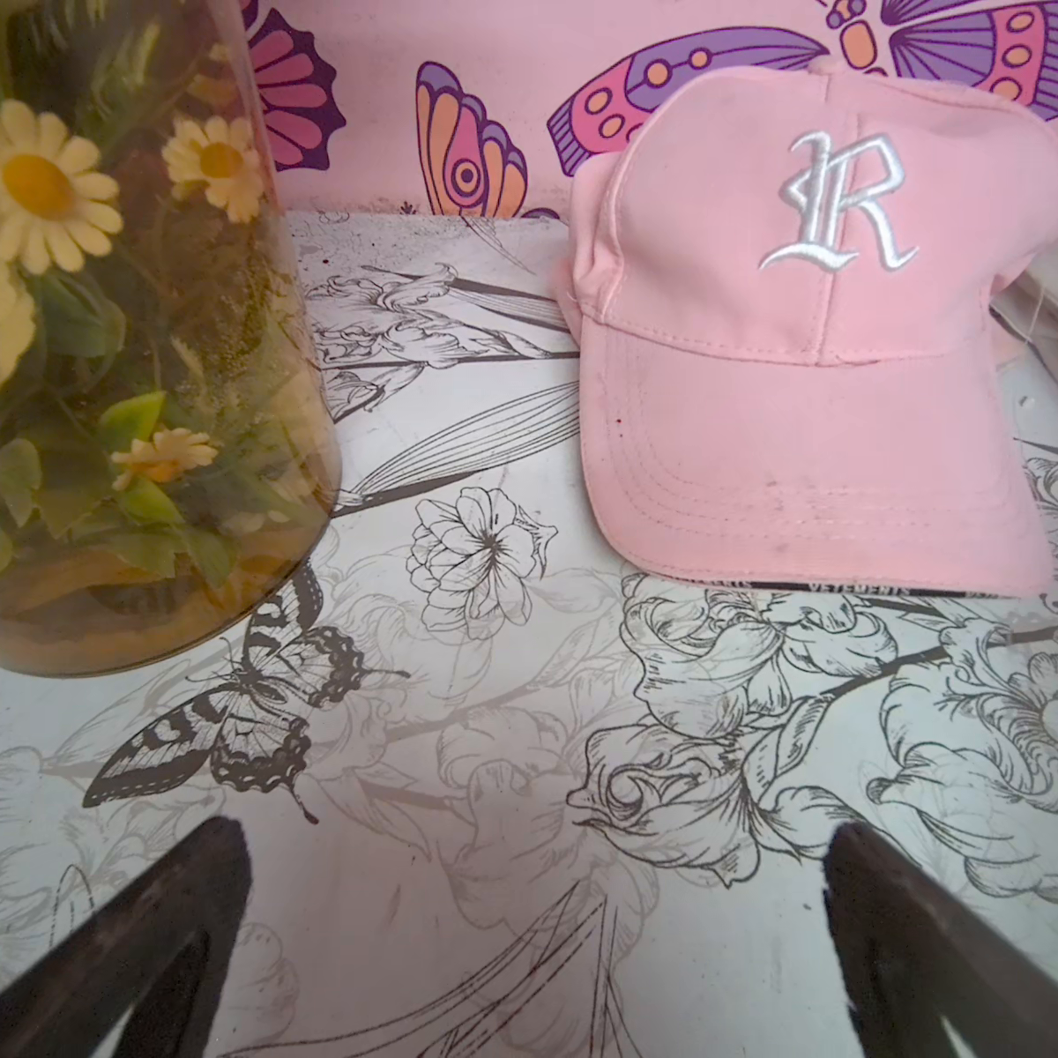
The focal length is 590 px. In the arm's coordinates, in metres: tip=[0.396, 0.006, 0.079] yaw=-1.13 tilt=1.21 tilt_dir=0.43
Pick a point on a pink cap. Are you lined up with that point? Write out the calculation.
Pink cap: at (809, 222)
Where the gripper would land, going straight down: (535, 939)
Error right in the picture ≈ 0.088 m
Error up in the picture ≈ 0.166 m
Picture right, in the arm's axes = (cos(yaw), sin(yaw)) = (cos(-1.13), sin(-1.13)) = (0.427, -0.904)
Picture up, in the arm's axes = (-sin(yaw), cos(yaw)) = (0.904, 0.427)
Move = error right * picture right + error up * picture up = 0.088 * (0.427, -0.904) + 0.166 * (0.904, 0.427) = (0.188, -0.009) m
Target = tip + move = (0.396, 0.006) + (0.188, -0.009) = (0.584, -0.003) m
Distance to move = sqrt(0.188^2 + (-0.009)^2) = 0.188 m
Lined up (within 0.02 m)? 0.188 >= 0.02, so no
